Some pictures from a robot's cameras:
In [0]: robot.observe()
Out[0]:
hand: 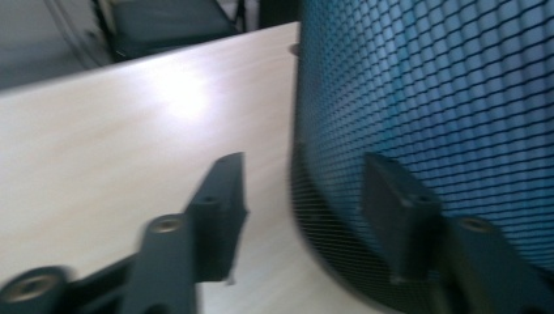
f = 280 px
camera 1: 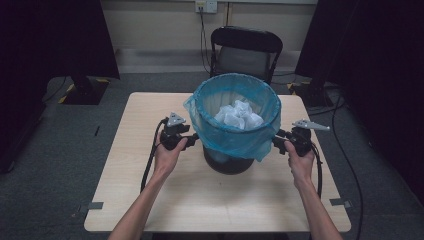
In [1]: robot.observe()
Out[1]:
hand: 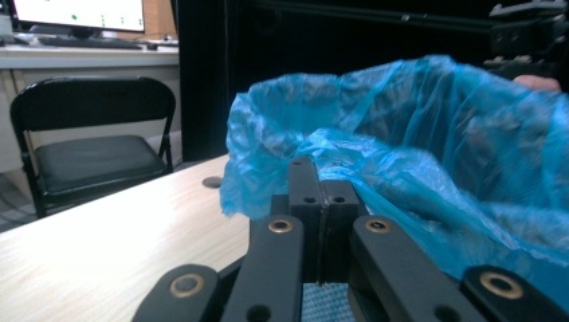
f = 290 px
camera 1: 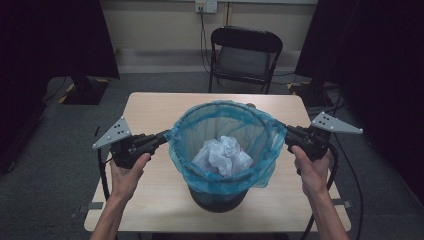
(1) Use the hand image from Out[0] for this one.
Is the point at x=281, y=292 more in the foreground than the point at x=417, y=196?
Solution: No
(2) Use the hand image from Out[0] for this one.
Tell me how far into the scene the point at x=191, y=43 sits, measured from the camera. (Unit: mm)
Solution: Maybe 898 mm.
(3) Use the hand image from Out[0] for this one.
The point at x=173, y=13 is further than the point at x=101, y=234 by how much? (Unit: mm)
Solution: Depth difference is 769 mm.
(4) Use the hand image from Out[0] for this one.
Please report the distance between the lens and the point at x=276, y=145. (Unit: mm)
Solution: Its depth is about 278 mm.
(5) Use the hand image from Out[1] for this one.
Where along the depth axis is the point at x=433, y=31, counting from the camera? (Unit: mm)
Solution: It's roughly 1116 mm from the lens.
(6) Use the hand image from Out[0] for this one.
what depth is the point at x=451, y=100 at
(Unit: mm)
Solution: Somewhere near 87 mm.
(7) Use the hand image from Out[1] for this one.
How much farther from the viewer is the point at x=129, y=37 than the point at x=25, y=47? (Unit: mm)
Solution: About 606 mm further away.
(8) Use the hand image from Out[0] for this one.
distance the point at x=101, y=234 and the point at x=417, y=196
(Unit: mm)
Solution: About 213 mm apart.
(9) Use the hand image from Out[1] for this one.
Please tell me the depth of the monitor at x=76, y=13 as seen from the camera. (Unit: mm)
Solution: 1477 mm.
